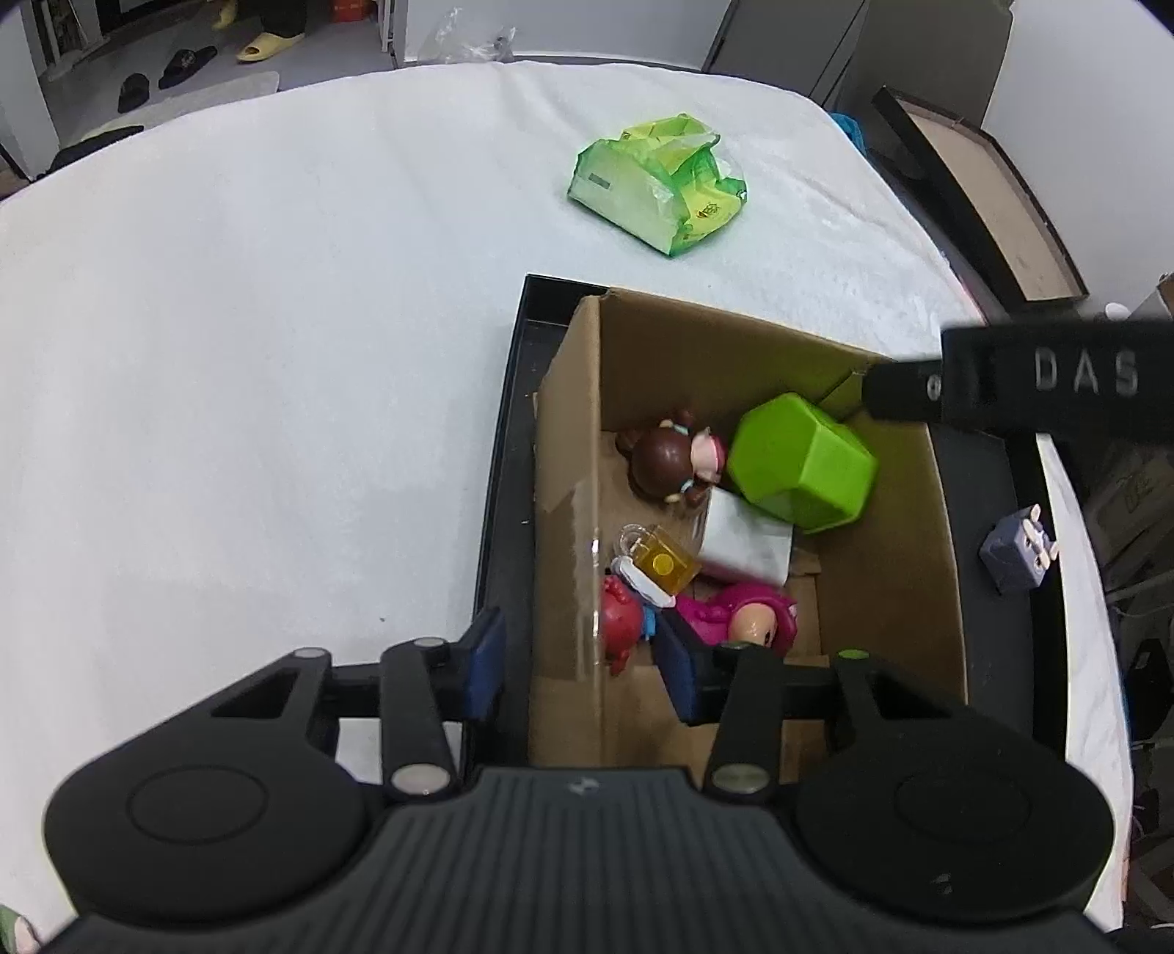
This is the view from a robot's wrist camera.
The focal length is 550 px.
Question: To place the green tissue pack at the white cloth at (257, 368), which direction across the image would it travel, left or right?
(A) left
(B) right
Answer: A

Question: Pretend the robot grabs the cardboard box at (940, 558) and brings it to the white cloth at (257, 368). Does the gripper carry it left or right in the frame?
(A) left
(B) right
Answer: A

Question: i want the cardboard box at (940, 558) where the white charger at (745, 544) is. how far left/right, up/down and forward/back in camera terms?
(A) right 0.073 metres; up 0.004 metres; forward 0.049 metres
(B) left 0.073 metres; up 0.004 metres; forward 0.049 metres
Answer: B

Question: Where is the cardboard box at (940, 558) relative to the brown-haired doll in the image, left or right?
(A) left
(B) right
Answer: B

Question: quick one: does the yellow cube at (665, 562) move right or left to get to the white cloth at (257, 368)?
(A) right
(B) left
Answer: B

